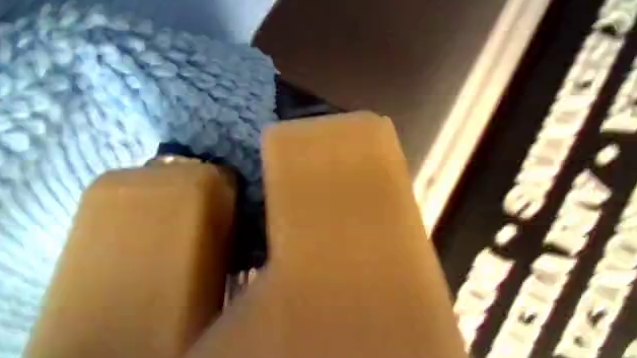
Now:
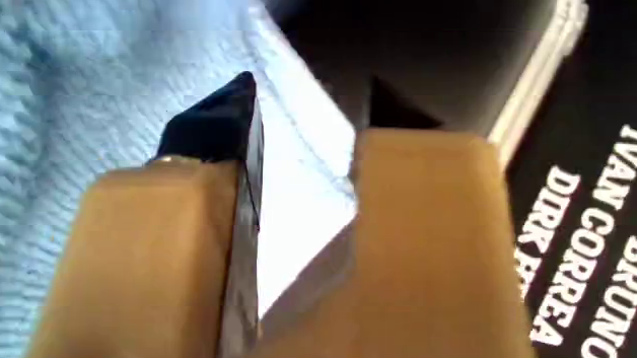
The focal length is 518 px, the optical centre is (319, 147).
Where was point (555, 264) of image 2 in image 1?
[623, 70]
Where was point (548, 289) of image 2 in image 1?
[614, 97]
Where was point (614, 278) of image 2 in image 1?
out of view
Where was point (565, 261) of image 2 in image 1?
[634, 66]
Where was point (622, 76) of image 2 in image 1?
out of view
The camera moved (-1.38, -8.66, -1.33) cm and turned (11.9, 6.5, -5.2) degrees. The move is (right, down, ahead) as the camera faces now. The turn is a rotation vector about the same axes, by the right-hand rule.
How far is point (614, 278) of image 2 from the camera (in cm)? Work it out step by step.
Match in image 1: out of view, so can't triangulate
Depth ≈ 69.0 cm
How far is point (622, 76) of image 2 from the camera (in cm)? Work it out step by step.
Match in image 1: out of view, so can't triangulate
Depth ≈ 77.4 cm
